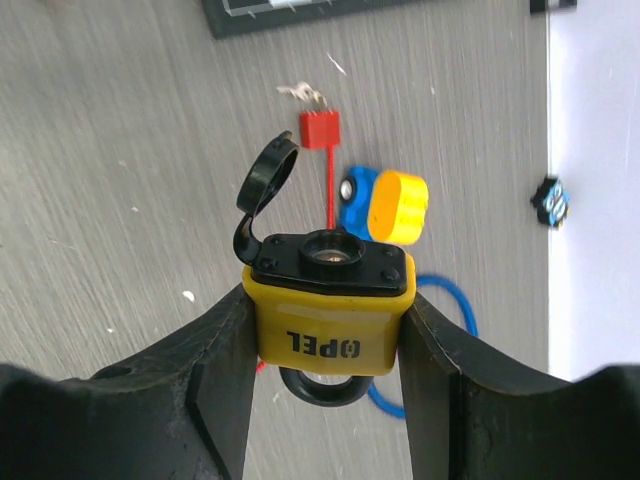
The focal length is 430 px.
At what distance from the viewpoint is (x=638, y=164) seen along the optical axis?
20.52 inches

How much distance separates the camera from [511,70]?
0.516m

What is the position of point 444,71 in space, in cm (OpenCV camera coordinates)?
(13.5, -18.2, 46.1)

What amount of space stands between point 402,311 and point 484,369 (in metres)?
0.043

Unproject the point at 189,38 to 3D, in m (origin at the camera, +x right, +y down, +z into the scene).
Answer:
(-0.097, -0.150, 0.325)

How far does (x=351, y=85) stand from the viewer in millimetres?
404

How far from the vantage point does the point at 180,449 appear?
0.069 meters

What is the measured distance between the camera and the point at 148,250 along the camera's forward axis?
34.0 cm

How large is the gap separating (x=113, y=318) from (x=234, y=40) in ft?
0.772

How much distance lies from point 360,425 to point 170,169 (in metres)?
0.355

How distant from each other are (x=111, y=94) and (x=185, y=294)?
0.161 metres

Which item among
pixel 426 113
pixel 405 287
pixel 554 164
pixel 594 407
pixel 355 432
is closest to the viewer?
pixel 594 407

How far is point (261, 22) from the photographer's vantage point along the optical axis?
0.329m

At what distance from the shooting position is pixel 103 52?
0.299m

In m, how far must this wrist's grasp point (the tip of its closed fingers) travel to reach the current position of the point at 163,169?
0.232

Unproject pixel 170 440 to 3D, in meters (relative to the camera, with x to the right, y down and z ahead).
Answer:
(-0.022, 0.030, 0.065)

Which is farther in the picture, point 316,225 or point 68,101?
point 316,225

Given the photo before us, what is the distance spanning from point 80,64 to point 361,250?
27.0cm

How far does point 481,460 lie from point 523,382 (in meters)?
0.014

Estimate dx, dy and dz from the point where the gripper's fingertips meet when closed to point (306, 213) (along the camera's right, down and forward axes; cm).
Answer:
(-1.6, -4.2, 25.7)

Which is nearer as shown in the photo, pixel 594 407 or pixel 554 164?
pixel 594 407

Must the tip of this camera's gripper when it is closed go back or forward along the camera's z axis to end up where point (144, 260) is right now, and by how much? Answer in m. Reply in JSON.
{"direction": "forward", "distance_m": 0.191}

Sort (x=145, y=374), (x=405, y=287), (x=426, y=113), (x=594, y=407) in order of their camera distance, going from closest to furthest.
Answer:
(x=594, y=407), (x=145, y=374), (x=405, y=287), (x=426, y=113)

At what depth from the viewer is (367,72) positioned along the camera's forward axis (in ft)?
1.345

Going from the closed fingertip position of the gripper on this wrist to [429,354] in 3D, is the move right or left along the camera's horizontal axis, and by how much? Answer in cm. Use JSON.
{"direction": "right", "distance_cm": 1.9}

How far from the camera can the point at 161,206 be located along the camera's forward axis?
339 millimetres

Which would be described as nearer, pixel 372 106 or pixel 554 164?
pixel 372 106
